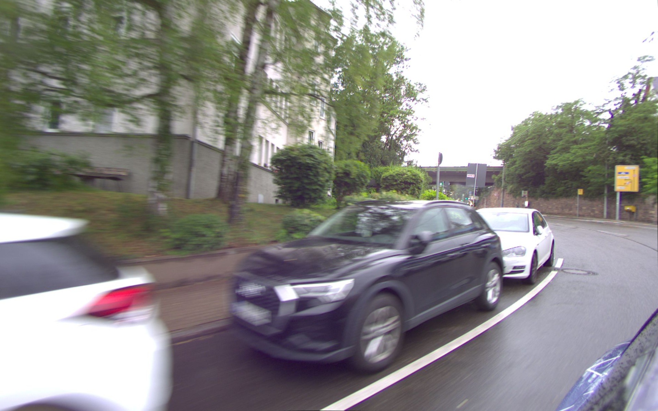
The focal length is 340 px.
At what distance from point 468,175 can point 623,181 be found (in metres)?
21.7

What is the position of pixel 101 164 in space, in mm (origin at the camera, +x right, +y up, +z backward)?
(-7013, 1122, -10720)

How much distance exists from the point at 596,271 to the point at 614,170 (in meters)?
38.6

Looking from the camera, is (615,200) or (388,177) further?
(615,200)

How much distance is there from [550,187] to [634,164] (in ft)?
53.3

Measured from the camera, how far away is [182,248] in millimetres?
5691

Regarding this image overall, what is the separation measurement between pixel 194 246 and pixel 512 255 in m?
5.71

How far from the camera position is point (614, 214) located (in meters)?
37.2

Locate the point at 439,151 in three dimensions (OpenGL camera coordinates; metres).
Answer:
(4.04, 1.68, -11.98)

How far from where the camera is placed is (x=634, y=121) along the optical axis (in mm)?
35464

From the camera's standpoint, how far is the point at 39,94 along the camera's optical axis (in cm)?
471

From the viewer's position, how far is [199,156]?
11.0 m

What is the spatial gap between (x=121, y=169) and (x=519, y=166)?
2076 inches

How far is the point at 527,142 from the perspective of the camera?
4772 centimetres

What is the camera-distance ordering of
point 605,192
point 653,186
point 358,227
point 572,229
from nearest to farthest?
point 358,227, point 572,229, point 653,186, point 605,192

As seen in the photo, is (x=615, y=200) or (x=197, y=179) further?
(x=615, y=200)

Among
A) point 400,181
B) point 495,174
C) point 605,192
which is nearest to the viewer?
point 400,181

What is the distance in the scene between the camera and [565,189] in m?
45.3

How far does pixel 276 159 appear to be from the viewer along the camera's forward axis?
34.6 feet

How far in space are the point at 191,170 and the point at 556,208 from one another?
52453 mm

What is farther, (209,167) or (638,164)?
(638,164)

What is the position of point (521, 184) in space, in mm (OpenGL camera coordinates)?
(34632, 2971, -59959)

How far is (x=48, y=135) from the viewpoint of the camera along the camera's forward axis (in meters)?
11.2
